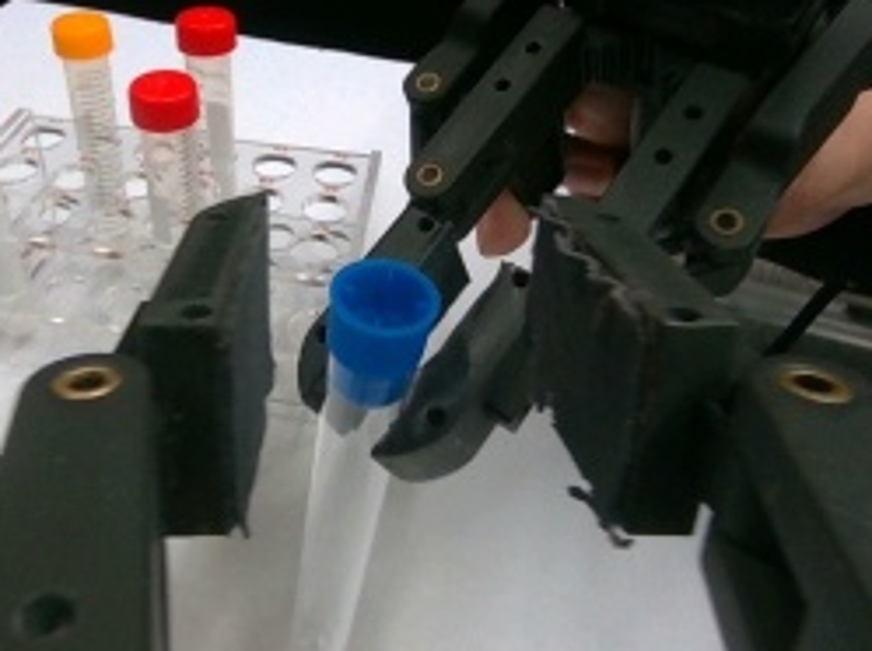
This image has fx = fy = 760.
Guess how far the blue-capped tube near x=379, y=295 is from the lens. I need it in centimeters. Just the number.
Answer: 11.7
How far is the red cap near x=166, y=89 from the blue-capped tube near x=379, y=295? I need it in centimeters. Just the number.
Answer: 13.5
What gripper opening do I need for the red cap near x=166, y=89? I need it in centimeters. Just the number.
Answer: 1.9
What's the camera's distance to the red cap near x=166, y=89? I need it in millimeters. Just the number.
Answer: 228
